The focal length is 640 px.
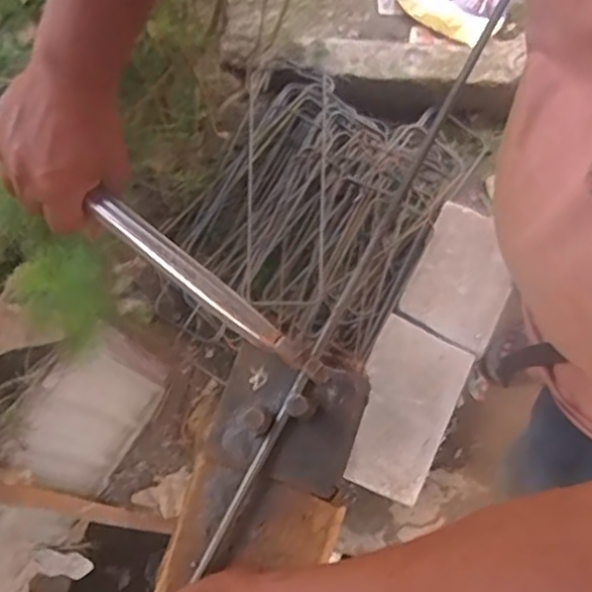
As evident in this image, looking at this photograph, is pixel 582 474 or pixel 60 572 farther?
pixel 60 572

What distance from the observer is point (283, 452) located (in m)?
0.446

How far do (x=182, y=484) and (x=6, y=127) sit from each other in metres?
0.964

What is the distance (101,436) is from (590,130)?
113.9 cm

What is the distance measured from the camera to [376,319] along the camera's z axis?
131.9 cm

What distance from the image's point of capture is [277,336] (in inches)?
17.01

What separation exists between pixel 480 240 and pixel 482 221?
0.127ft

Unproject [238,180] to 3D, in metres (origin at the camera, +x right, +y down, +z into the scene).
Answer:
(-0.120, -0.244, 1.397)

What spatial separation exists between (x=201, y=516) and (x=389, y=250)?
961 mm

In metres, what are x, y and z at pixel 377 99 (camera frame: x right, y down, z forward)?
(0.175, -0.412, 1.373)

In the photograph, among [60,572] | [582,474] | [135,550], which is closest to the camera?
[582,474]

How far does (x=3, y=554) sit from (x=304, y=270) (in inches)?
29.37

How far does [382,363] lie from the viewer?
4.192ft

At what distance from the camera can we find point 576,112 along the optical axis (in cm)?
32.7

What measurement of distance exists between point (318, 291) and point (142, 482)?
53.3 centimetres

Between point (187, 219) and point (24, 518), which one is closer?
point (24, 518)

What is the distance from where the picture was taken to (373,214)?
1340 millimetres

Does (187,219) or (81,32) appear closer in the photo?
(81,32)

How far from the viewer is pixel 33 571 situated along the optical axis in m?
1.179

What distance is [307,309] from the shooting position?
1.294 m

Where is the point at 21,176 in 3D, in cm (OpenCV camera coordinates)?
(-18.3, -7.8, 45.2)

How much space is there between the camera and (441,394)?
1237 millimetres

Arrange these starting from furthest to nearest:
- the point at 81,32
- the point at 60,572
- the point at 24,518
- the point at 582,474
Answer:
the point at 60,572 → the point at 24,518 → the point at 582,474 → the point at 81,32
